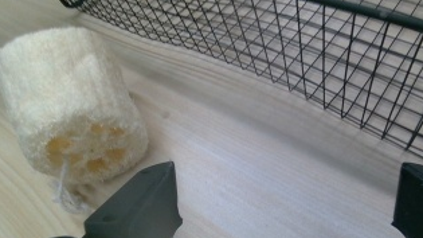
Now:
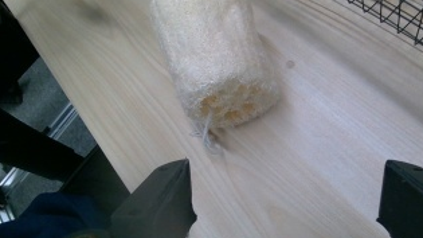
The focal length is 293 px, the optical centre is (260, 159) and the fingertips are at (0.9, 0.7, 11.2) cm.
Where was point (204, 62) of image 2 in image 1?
[46, 102]
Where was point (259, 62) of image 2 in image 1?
[117, 102]
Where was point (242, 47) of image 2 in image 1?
[94, 88]
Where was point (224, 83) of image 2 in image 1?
[71, 121]
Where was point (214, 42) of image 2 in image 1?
[59, 83]
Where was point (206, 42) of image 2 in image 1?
[49, 84]
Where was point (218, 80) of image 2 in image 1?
[61, 117]
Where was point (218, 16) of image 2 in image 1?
[68, 62]
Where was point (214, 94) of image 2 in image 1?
[61, 136]
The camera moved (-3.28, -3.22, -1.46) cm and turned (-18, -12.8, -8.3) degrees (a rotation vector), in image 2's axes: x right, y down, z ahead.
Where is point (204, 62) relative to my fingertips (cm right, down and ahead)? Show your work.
Same point in image 1: (46, 102)
Lens distortion: small
Corrected for the turn = (46, 102) rotated by (18, 12.8, 8.3) degrees = (131, -16)
Disparity in y = -16 - 62 = -78 px
Pixels from centre = -16 - 159 = -175 px
Depth = (focal length * move down - pixels from centre * move ahead) / disparity = (293 * (-3.22) - (-175) * (-1.46)) / (-78) = (-943.46 - 255.5) / (-78) = -1198.96 / (-78) = 15.4 cm
Right of the camera = (x - centre x) * depth / focal length = (204 - 260) * 15.4 / 293 = -2.9 cm
Down from the camera = (y - centre y) * depth / focal length = (62 - 159) * 15.4 / 293 = -5.1 cm
From the fingertips = (right, down, depth) - fingertips = (-2.9, -5.1, 15.4) - (0.9, 0.7, 11.2) = (-3.8, -5.8, 4.2) cm
Is that point where the fingertips would close? no
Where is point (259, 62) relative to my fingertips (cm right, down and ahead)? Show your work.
Same point in image 1: (117, 102)
Lens distortion: small
Corrected for the turn = (117, 102) rotated by (18, 12.8, 8.3) degrees = (196, -11)
Disparity in y = -11 - 62 = -73 px
Pixels from centre = -11 - 159 = -170 px
Depth = (focal length * move down - pixels from centre * move ahead) / disparity = (293 * (-3.22) - (-170) * (-1.46)) / (-73) = (-943.46 - 248.2) / (-73) = -1191.66 / (-73) = 16.3 cm
Right of the camera = (x - centre x) * depth / focal length = (259 - 260) * 16.3 / 293 = -0.1 cm
Down from the camera = (y - centre y) * depth / focal length = (62 - 159) * 16.3 / 293 = -5.4 cm
From the fingertips = (right, down, depth) - fingertips = (-0.1, -5.4, 16.3) - (0.9, 0.7, 11.2) = (-1.0, -6.1, 5.1) cm
Is that point where the fingertips would close? no
